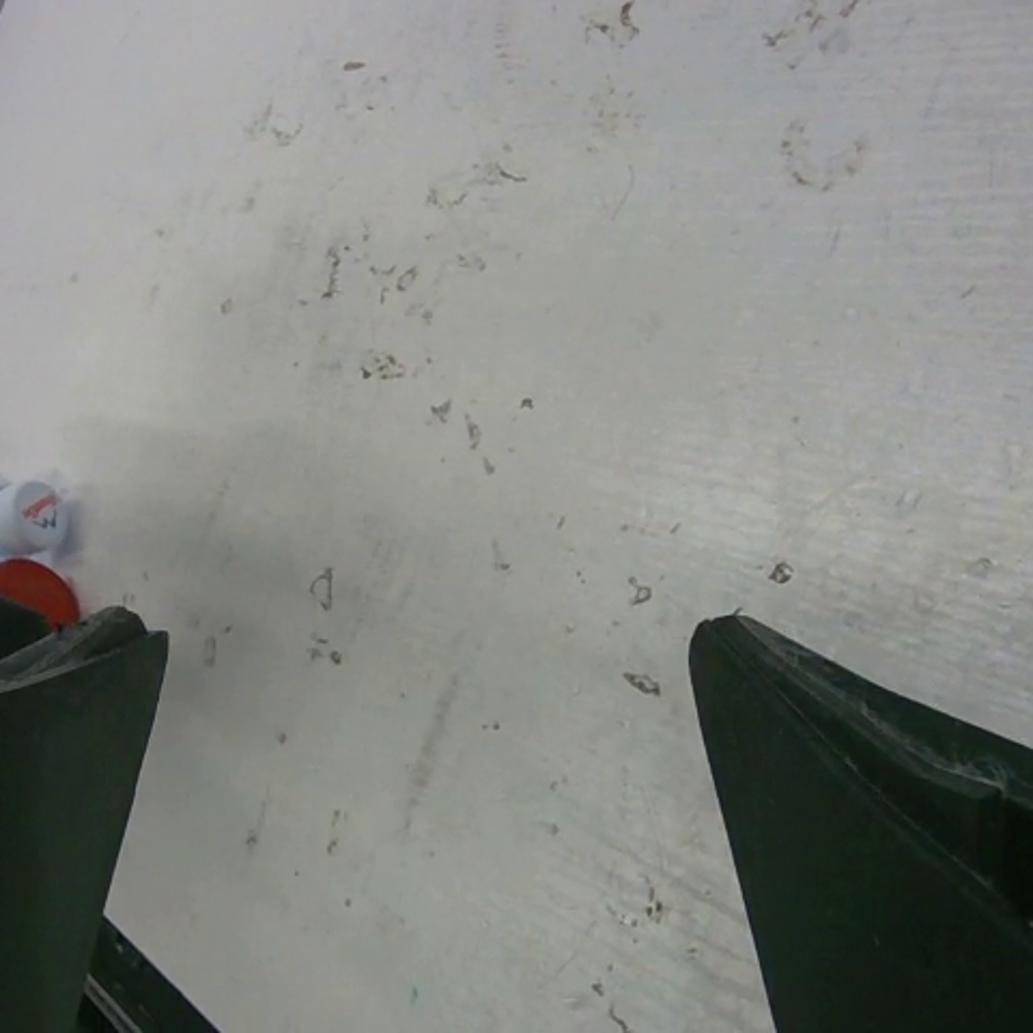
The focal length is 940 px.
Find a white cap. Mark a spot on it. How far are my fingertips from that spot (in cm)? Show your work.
Where the fingertips would meet: pixel (424, 630), depth ≈ 14.9 cm
White cap: pixel (22, 515), depth ≈ 39.9 cm
Ahead = object depth - fingertip depth = 39.9 - 14.9 = 25.0 cm
Right of the fingertips ≈ -17.7 cm
Down from the fingertips ≈ -1.8 cm
Total distance = √(ahead² + right² + down²) = √(25.0² + (-17.7)² + (-1.8)²) = 30.7 cm
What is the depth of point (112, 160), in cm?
48.2
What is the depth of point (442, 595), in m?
0.288
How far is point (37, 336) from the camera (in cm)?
48.8
